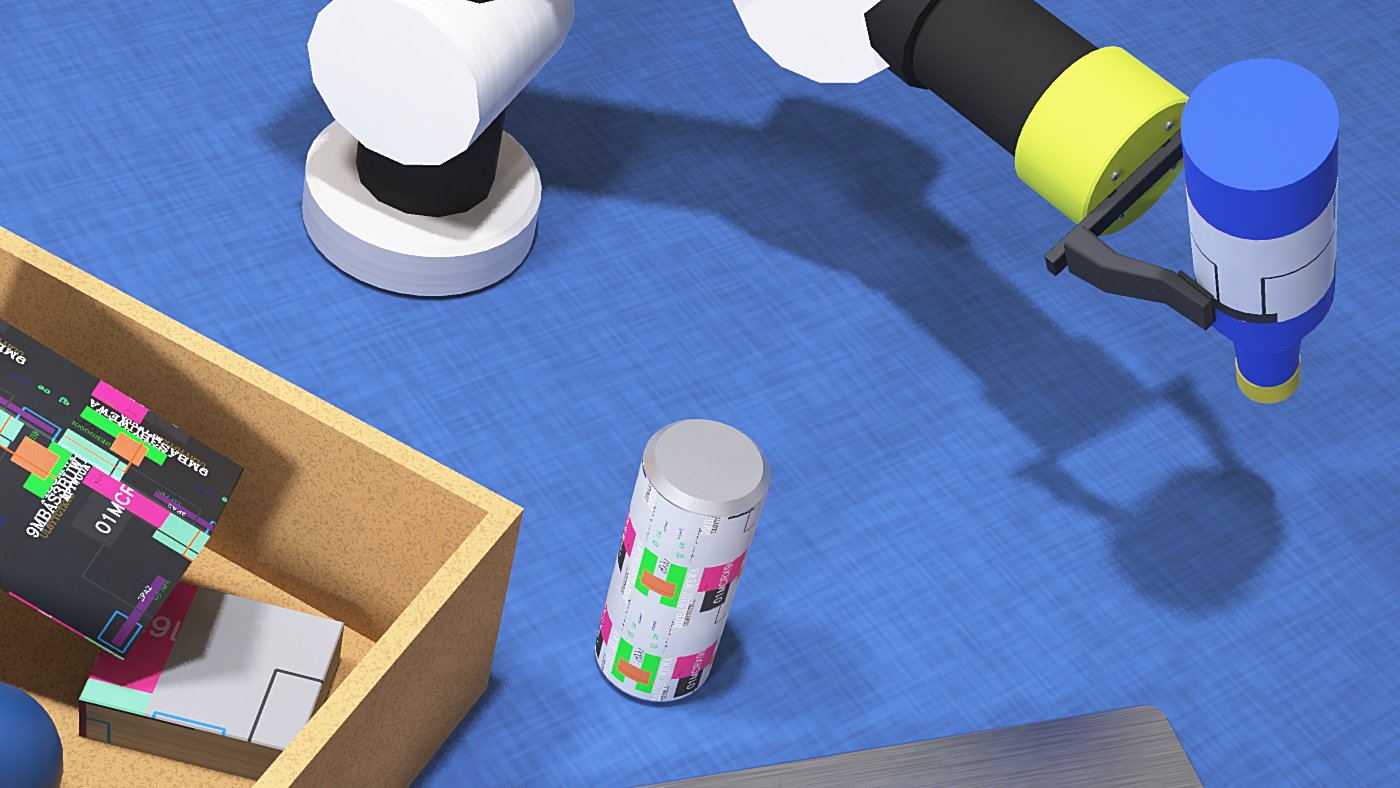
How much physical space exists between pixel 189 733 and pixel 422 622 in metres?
0.128

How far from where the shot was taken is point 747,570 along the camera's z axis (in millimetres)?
1043

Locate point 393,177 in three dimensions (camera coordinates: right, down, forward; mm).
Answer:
(-153, -108, 1106)

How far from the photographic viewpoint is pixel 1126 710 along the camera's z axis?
3.320 feet

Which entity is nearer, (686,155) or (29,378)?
(29,378)

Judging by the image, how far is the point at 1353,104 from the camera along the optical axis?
141.4 cm

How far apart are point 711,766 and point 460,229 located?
317mm

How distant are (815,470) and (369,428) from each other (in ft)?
0.911

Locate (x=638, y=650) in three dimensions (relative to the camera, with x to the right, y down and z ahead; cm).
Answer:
(-2.6, 11.0, 95.2)

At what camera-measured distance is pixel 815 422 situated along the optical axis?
1.120 metres

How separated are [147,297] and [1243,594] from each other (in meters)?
0.560

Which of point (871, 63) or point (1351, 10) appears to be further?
point (1351, 10)

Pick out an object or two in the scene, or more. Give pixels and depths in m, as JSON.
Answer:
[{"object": "bottle", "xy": [1263, 212], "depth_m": 0.868}]

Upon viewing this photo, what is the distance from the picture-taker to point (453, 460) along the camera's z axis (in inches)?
41.55

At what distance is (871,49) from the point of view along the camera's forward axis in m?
1.059

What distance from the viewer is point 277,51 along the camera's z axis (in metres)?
1.244

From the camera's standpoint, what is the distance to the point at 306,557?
37.60 inches
